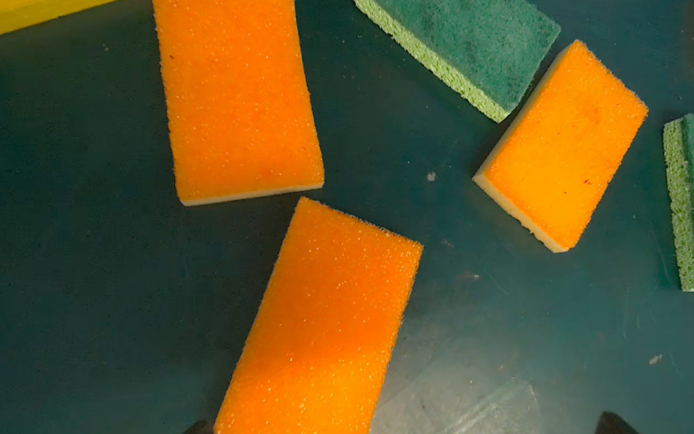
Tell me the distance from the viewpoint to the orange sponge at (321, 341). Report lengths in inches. ~7 inches.
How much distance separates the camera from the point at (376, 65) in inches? ~9 inches.
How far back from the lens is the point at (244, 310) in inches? ~8 inches.
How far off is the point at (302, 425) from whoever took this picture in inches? ~7 inches.
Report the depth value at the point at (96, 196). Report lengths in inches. ~8 inches.
